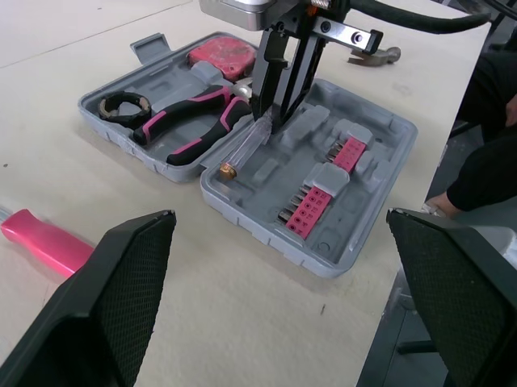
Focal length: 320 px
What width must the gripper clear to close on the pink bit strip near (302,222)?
0.016 m
